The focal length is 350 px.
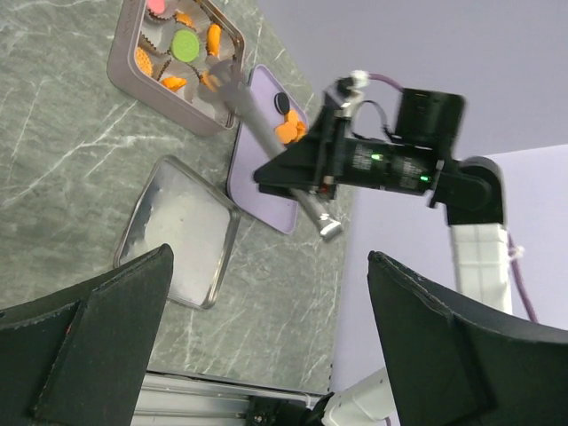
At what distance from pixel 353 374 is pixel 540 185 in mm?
697

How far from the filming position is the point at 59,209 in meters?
0.379

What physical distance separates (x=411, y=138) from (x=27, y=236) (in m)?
0.419

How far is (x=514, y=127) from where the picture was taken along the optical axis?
88.1 cm

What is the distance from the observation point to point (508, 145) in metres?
0.943

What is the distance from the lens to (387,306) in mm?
123

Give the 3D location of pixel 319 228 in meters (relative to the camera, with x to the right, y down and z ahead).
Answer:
(0.042, 0.015, 0.402)

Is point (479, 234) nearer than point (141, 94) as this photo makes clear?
Yes

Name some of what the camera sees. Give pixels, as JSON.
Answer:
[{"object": "lavender tray", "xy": [263, 153]}]

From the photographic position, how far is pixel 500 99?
814 millimetres

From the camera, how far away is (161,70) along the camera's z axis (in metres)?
0.475

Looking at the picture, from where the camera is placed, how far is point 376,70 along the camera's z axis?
0.815 meters

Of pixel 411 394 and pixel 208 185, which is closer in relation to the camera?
pixel 411 394

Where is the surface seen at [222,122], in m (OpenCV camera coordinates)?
(-0.098, -0.149, 0.562)

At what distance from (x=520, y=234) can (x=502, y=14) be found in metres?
0.513

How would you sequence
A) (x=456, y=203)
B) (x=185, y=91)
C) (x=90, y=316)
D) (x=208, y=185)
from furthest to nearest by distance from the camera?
(x=208, y=185) > (x=185, y=91) > (x=456, y=203) > (x=90, y=316)

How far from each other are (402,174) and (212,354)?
15.77 inches

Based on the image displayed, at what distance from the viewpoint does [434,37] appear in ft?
2.328
